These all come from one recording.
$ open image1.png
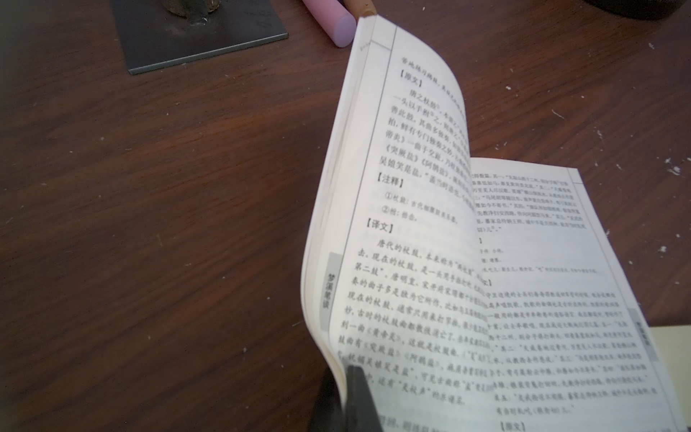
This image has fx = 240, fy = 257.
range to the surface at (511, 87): 23.8 cm.
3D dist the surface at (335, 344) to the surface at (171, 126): 19.9 cm.
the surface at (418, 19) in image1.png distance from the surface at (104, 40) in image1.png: 30.8 cm.
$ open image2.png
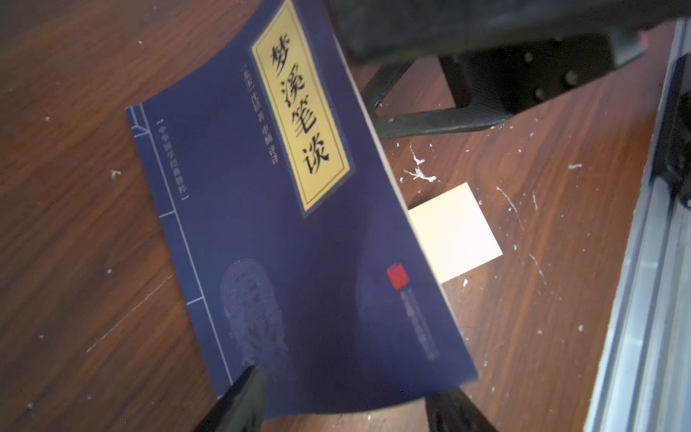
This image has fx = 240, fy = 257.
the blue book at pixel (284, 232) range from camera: 11.4 cm.
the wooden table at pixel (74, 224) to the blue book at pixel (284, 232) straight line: 12.2 cm.
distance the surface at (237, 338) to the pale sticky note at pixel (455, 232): 15.7 cm.
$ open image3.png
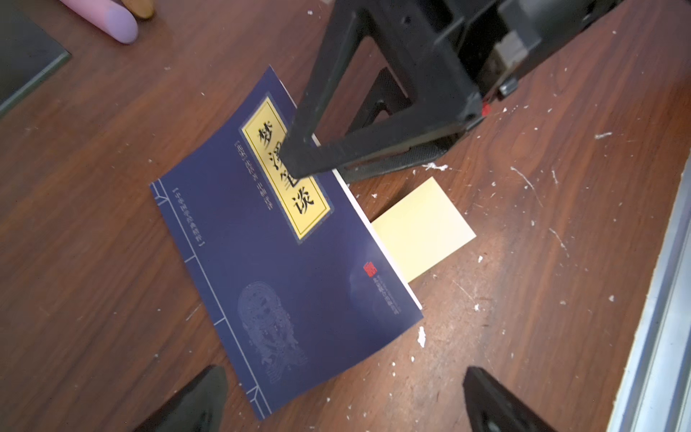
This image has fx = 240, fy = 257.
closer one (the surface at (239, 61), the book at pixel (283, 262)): The book at pixel (283, 262).
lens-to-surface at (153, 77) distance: 22.0 cm.
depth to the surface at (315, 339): 15.3 cm.
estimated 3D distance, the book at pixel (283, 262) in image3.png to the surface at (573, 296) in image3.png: 22.7 cm.
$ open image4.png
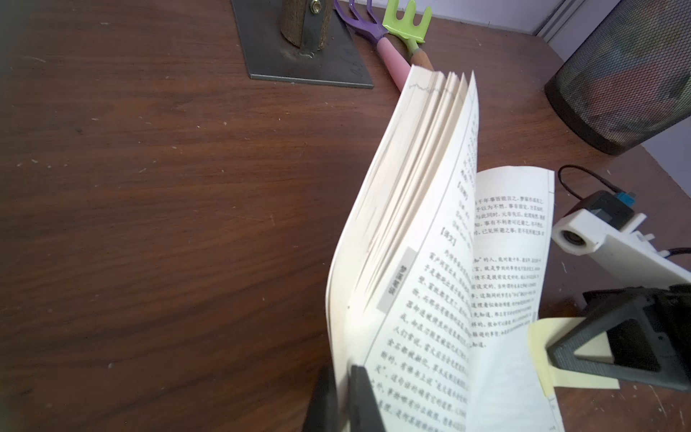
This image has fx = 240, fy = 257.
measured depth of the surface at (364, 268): 10.5 cm.
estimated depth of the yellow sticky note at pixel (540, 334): 20.4 cm.
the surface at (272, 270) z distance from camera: 16.9 cm.
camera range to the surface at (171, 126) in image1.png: 19.0 cm.
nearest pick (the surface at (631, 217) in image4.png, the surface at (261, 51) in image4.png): The surface at (631, 217) in image4.png.
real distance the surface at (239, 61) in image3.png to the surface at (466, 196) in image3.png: 23.6 cm.
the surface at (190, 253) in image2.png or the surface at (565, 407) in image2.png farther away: The surface at (565, 407) in image2.png.
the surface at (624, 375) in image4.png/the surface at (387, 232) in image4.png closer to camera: The surface at (387, 232) in image4.png.
